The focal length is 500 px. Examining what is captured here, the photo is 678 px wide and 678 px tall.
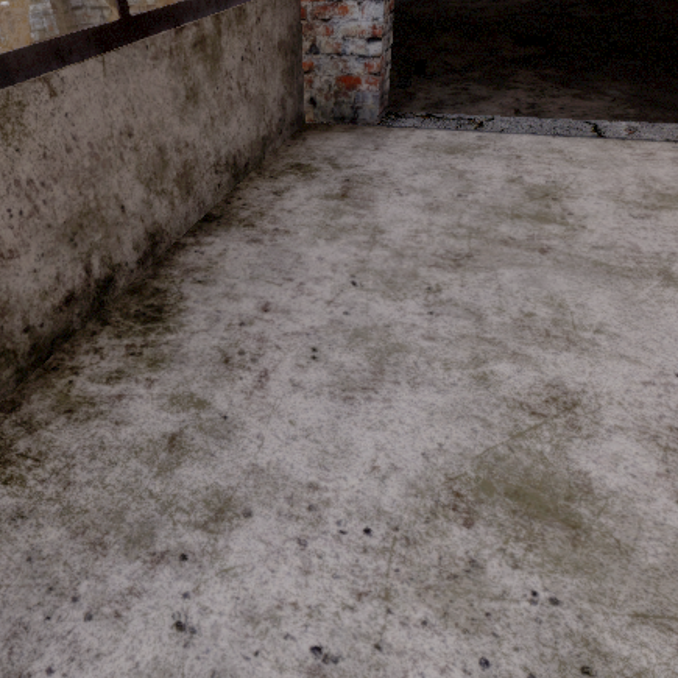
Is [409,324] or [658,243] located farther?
[658,243]

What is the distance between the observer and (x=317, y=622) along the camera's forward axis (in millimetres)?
1028

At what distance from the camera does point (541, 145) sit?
3.05 m

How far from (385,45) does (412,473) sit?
2884 millimetres

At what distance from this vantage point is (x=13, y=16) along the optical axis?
3378mm

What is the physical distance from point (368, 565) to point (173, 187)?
1.75m

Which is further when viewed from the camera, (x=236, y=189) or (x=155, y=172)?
(x=236, y=189)

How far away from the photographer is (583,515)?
4.08ft

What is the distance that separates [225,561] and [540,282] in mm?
1504

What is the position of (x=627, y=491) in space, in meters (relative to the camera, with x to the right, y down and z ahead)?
(0.68, 0.37, 1.30)

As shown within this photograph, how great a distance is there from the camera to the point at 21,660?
94 centimetres

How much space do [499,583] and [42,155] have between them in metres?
1.69

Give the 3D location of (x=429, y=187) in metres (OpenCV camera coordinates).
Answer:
(0.45, -0.78, 2.64)

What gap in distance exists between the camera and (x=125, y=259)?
6.28 ft

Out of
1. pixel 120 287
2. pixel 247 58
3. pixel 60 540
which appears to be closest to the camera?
pixel 60 540

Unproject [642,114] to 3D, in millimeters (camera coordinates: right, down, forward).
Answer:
(1870, -1406, 3388)

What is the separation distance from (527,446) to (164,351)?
3.77ft

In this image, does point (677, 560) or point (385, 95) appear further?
point (385, 95)

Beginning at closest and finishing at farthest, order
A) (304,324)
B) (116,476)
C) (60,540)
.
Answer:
(60,540) < (116,476) < (304,324)

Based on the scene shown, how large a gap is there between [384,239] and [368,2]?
5.58 ft

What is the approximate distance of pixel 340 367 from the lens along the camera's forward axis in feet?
5.29

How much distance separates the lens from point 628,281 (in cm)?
199

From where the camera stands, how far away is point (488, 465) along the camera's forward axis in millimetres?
1342
